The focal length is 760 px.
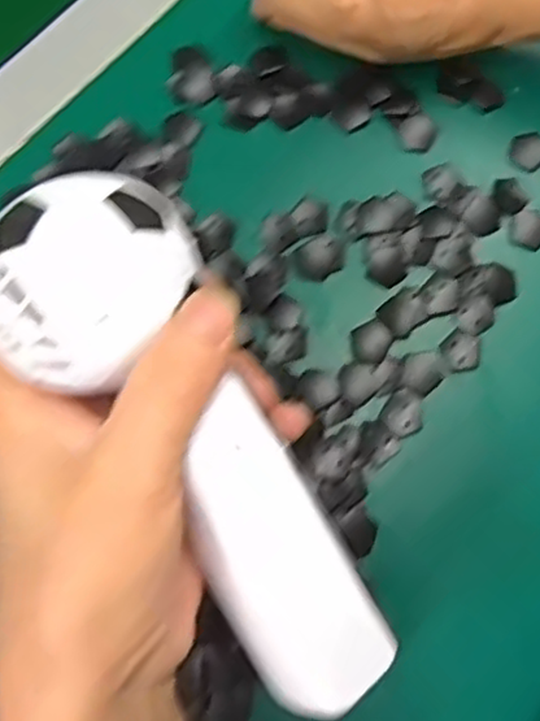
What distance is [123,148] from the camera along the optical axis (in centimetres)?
36.8

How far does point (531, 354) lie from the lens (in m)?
0.331

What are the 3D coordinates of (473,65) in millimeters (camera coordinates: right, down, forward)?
(102, -149, 357)

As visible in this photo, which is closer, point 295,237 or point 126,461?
point 126,461

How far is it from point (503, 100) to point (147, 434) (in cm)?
25.2

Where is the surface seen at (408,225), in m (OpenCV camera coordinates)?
(0.065, -0.064, 0.346)

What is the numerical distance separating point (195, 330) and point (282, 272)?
0.140 metres

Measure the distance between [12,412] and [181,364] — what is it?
0.051 metres

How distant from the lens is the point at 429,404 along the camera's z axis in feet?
1.092

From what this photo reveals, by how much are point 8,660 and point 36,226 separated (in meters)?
0.110

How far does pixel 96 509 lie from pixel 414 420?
16.8 centimetres

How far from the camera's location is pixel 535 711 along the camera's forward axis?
310 mm

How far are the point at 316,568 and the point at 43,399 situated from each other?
0.092m

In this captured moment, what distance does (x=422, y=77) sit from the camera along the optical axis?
357 mm

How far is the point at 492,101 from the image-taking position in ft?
1.155

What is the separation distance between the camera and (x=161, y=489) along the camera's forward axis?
0.206m

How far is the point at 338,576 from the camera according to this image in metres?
0.231

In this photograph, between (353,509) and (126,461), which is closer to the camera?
(126,461)

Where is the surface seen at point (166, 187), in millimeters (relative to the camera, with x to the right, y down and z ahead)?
(-48, -83, 359)

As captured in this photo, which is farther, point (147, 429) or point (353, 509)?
point (353, 509)

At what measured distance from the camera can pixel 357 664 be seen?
229 millimetres
